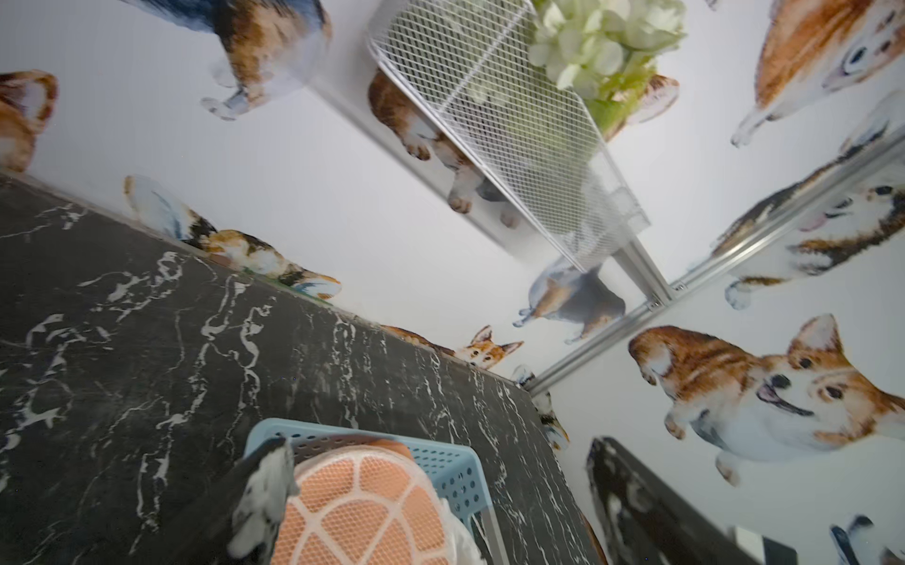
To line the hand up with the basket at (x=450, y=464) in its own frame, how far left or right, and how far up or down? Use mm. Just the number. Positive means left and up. [-11, -319]
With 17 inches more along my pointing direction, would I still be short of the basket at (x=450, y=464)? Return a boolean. False
